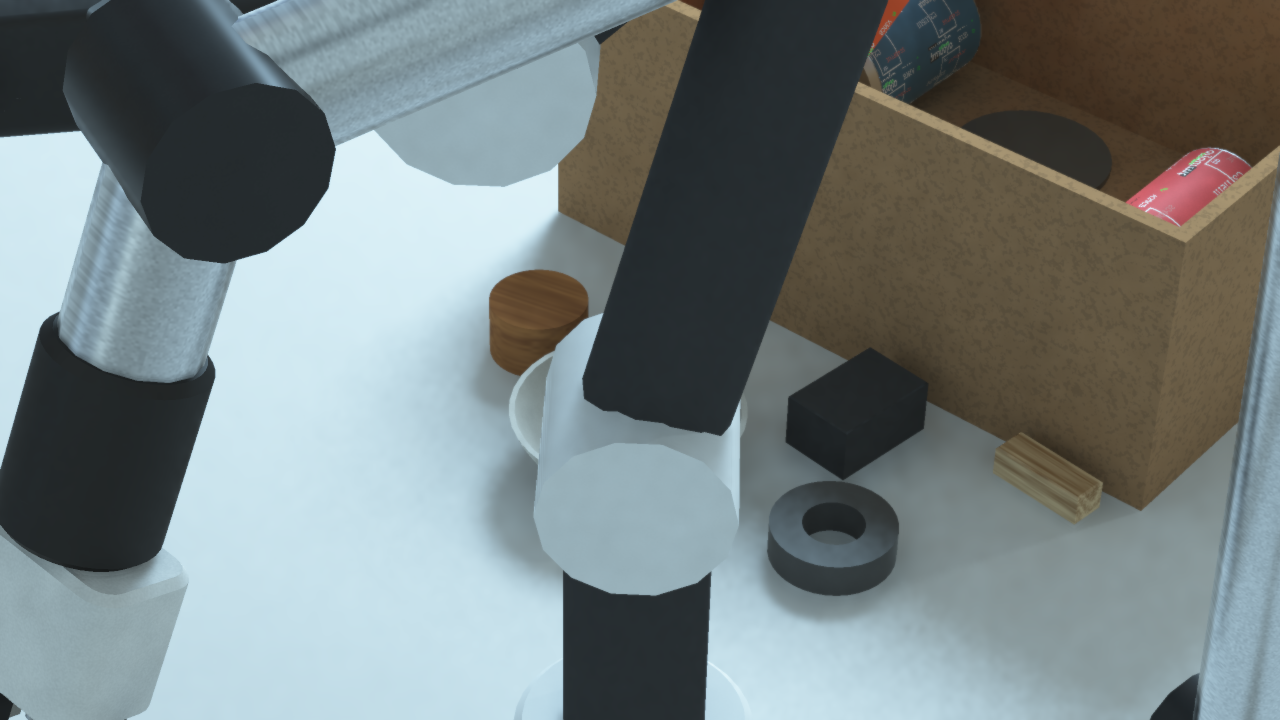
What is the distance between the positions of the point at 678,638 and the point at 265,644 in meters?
0.249

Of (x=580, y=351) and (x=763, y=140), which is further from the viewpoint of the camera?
(x=580, y=351)

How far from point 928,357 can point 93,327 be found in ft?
2.646

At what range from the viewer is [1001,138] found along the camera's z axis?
172.6cm

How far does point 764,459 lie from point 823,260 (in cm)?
11.8

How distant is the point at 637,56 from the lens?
156.1 cm

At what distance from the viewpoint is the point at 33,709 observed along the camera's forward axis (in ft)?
2.665

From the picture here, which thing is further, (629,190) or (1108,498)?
(629,190)

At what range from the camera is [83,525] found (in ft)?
2.595

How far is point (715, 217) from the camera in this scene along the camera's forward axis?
1087 millimetres

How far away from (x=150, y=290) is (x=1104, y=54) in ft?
3.472

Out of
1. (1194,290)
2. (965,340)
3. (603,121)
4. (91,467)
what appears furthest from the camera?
(603,121)

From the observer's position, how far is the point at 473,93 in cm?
101.3

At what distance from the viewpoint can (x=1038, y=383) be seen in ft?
4.842

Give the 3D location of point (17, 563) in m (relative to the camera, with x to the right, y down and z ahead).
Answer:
(-0.175, 0.057, 0.806)

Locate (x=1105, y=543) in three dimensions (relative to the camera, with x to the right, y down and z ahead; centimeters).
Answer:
(23.6, 9.3, 145.1)

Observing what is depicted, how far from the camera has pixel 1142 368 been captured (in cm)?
142.3
